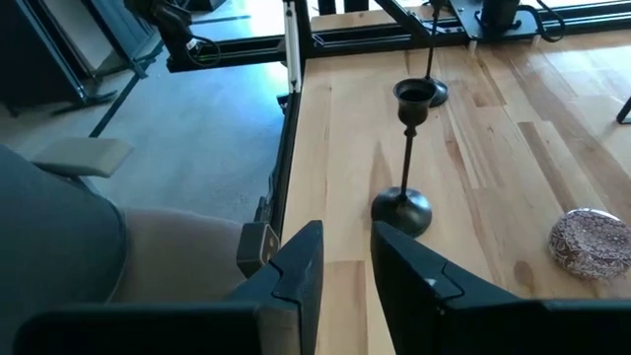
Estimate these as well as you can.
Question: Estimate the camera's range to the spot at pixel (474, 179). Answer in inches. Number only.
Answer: 15.4

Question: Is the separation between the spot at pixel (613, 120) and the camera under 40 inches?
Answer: yes

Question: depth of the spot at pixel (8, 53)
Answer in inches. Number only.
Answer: 80.1

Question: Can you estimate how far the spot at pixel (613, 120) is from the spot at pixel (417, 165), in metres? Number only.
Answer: 0.274

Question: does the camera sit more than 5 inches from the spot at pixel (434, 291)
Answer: no

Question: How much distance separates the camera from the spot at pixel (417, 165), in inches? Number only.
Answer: 16.5

